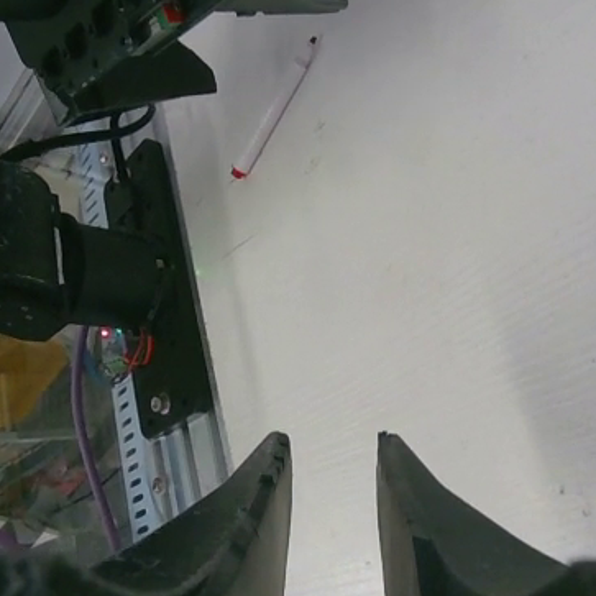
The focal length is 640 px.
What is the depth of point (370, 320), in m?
0.30
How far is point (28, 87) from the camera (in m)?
0.60
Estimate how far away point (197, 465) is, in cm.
39.5
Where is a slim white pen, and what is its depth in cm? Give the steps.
Location: (293, 77)
Edge pixels: (236, 178), (316, 37)
Size in pixels = √((316 − 236)² + (178 − 37)²) = 162 px
Actual size ≈ 8.8 cm
Distance from the camera = focal length × actual size ÷ size in pixels = 640 × 8.8 ÷ 162 = 34.8 cm
